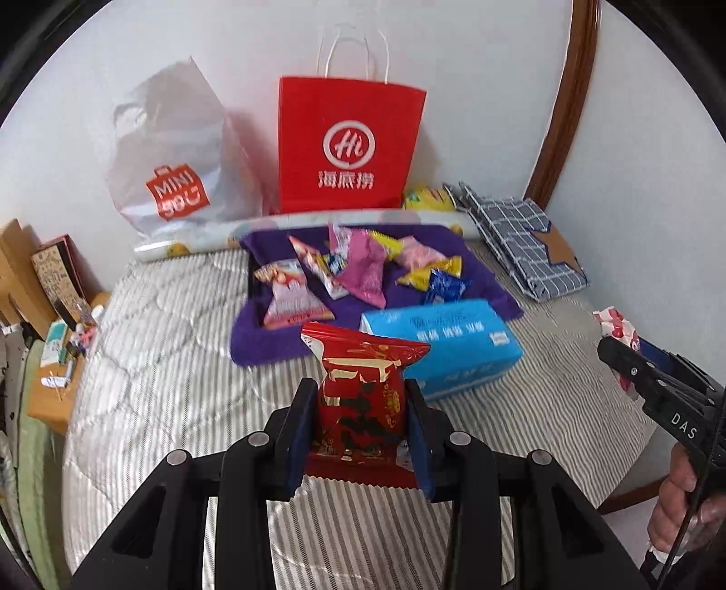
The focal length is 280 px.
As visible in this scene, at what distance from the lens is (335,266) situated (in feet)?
1.141

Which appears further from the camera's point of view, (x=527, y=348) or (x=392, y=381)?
(x=527, y=348)

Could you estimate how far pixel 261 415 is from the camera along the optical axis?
0.777 feet

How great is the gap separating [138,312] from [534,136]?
931mm

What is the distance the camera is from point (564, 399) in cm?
27.7

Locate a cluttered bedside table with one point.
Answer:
[50, 363]

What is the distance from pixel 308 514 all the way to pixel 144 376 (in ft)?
0.742

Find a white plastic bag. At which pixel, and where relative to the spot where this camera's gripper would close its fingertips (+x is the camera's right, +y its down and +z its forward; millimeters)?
(173,159), offset (-261, -255, 153)

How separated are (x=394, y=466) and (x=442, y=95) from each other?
633 mm

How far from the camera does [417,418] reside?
87 mm

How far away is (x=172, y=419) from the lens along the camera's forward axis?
21.4 cm

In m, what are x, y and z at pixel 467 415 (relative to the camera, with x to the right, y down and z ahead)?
(0.112, 0.102, 0.258)

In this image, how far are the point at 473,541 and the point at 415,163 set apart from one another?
0.647m

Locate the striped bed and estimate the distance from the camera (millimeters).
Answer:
(159, 363), 253 millimeters

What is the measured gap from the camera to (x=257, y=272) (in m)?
0.308

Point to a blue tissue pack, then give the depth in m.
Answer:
(445, 345), 0.244 m

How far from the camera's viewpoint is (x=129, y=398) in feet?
0.710

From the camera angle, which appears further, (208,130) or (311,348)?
(208,130)

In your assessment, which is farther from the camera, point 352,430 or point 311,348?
point 311,348

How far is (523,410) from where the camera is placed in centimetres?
26.4

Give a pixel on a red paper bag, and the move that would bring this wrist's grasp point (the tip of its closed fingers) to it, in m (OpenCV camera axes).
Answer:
(350, 145), offset (-0.012, -0.310, 0.262)

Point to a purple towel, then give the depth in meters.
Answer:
[263,341], 0.261 meters

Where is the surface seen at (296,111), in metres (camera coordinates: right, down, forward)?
(-0.091, -0.306, 0.330)
